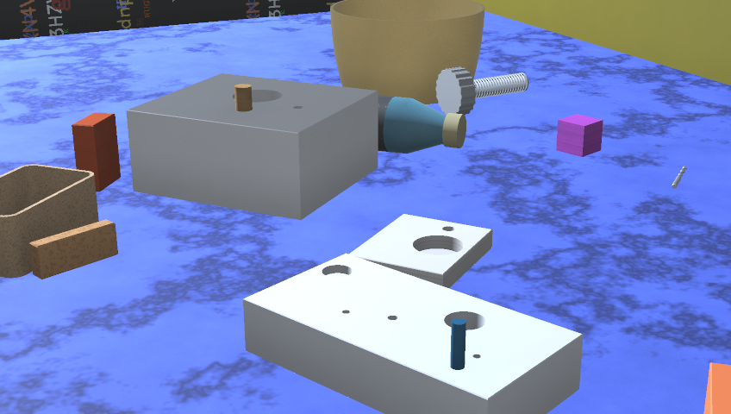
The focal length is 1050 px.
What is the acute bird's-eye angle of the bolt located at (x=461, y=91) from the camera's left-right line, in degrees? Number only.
28
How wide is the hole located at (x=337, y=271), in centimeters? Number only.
1.8
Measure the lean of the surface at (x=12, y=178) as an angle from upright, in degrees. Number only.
1
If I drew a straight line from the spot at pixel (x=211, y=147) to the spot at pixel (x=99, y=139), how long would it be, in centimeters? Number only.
10.3
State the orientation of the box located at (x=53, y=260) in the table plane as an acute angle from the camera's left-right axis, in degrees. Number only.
46
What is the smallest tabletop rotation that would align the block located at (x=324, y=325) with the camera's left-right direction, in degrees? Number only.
41
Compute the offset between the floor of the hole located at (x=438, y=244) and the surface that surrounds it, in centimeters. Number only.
1.0
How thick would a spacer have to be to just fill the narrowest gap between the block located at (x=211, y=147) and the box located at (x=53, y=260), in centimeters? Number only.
10.8
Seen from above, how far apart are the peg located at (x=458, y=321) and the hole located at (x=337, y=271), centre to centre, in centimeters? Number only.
13.1
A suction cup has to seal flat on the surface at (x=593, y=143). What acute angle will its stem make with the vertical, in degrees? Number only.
90
